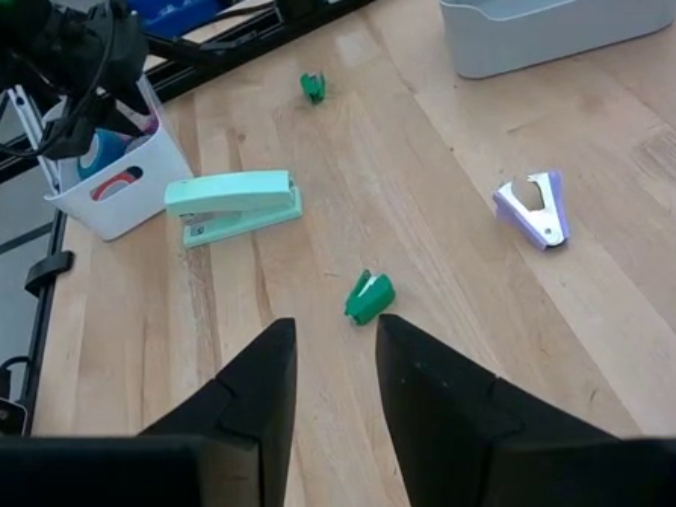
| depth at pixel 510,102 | 18 in |
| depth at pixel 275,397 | 3 in |
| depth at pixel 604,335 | 12 in |
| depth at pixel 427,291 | 14 in |
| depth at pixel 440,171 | 17 in |
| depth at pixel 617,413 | 11 in |
